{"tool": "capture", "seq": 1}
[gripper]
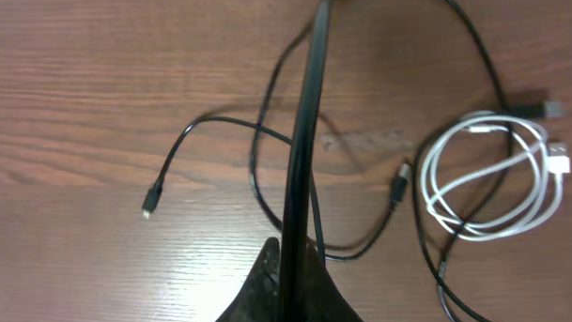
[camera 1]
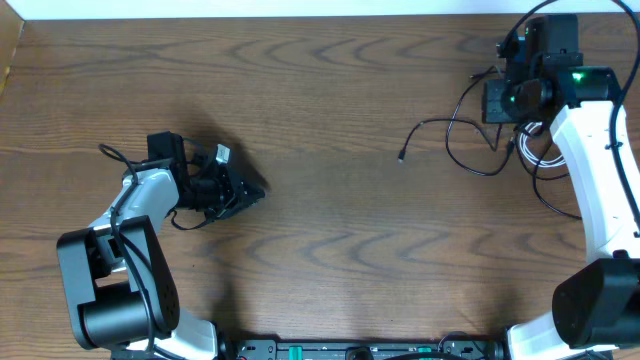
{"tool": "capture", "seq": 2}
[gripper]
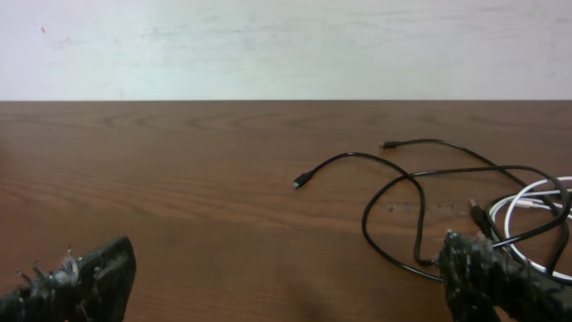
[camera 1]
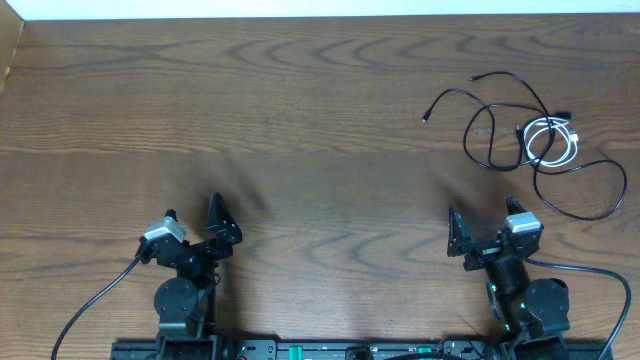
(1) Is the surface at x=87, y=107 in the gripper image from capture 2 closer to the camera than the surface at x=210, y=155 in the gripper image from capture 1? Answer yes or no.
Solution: no
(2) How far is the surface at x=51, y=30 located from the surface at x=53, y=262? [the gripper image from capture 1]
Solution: roughly 22.7 cm
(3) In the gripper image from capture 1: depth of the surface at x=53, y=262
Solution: roughly 29.5 cm
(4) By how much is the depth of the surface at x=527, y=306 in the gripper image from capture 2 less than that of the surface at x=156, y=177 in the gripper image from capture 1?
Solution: 22.5 cm
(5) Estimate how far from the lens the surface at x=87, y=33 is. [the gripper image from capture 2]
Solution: roughly 61.9 cm
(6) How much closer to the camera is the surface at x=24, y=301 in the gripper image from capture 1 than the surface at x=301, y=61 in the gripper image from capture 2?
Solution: 27.3 cm
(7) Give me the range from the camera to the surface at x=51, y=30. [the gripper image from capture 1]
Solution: roughly 28.8 cm
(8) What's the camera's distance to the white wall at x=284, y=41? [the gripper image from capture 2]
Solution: roughly 55.5 cm
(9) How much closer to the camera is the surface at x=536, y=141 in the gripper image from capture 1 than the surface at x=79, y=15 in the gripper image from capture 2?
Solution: 32.7 cm
